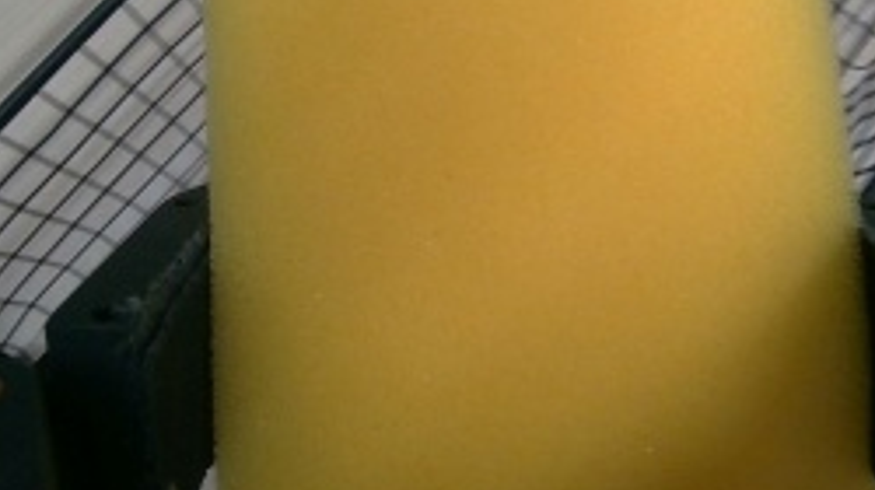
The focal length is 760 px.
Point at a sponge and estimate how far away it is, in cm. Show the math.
Pixel: (533, 229)
Edges: (210, 231), (854, 215)
Size in the image = √((854 - 210)² + (231 - 215)²) = 644 px
True size ≈ 6.9 cm
Depth = focal length × true size / size in the image = 760 × 6.9 / 644 = 8.1 cm
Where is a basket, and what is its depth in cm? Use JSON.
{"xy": [61, 211], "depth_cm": 22.9}
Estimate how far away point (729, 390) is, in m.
0.078
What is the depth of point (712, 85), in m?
0.080
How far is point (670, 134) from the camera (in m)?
0.080
